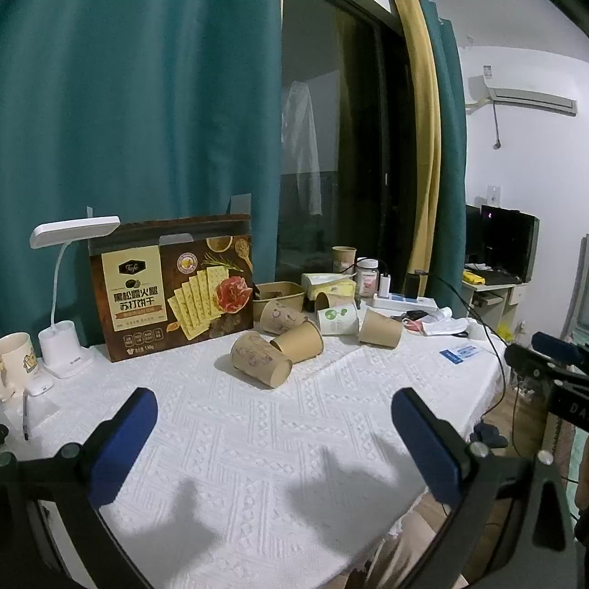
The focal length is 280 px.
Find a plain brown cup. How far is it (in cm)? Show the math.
Position in the image: (298, 342)
Edge pixels: (290, 330), (307, 360)
Size in the image = sqrt((307 - 290)^2 + (360 - 330)^2) = 34 px
Physical size: about 6.1 cm
Depth = focal length * physical size / size in the image = 280 * 6.1 / 34 = 50.2 cm
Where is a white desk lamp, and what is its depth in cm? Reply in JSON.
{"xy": [60, 346], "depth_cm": 42.4}
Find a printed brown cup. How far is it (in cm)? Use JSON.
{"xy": [261, 365], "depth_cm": 42.3}
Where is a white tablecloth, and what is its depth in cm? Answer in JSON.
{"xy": [231, 453], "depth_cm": 30.9}
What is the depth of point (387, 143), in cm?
107.0
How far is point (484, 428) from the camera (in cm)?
106.6
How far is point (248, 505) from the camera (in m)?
0.239
